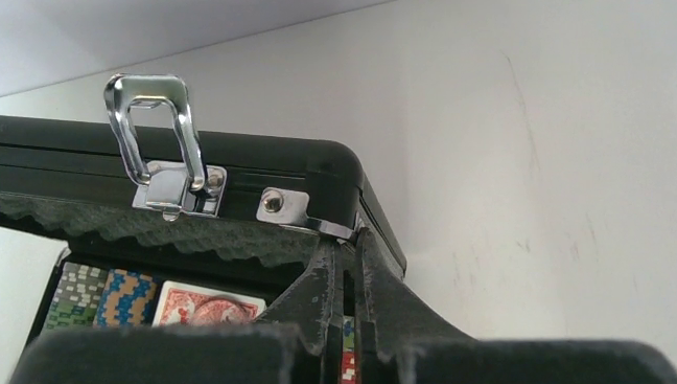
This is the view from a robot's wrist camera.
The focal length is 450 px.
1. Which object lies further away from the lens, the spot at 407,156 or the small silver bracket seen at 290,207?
The spot at 407,156 is more distant.
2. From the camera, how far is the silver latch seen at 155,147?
The depth is 14.6 centimetres.
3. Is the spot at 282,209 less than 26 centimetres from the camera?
yes
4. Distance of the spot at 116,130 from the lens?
The camera is 12.6 centimetres from the spot at 116,130.
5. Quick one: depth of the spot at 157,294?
Around 36.2 centimetres.
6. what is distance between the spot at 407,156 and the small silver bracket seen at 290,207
It comes to 26.5 centimetres.
